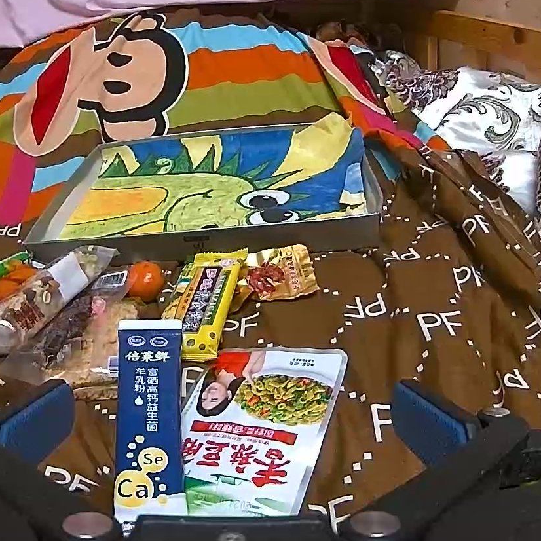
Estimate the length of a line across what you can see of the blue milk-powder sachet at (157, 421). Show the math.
Actual size ≈ 3.8 cm
Edges: (116, 423), (181, 421)
Size in pixels = sqrt((181 - 116)^2 + (423 - 421)^2) = 65 px
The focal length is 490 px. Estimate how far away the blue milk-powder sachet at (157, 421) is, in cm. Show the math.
Distance = focal length * actual size / size in pixels = 490 * 3.8 / 65 = 28.6 cm
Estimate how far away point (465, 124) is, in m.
0.555
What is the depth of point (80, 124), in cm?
70.3
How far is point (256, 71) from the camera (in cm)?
75.4
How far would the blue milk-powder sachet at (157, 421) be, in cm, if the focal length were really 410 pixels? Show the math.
Distance = focal length * actual size / size in pixels = 410 * 3.8 / 65 = 24.0 cm
